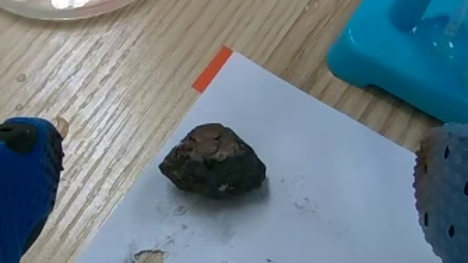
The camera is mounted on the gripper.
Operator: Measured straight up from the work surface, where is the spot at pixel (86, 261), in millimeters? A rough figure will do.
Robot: It's 0 mm up.
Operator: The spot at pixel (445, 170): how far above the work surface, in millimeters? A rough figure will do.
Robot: It's 54 mm up.
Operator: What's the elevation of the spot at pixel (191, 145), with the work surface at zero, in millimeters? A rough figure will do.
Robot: It's 20 mm up.
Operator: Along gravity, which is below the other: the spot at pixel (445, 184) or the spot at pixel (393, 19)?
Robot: It's the spot at pixel (393, 19).
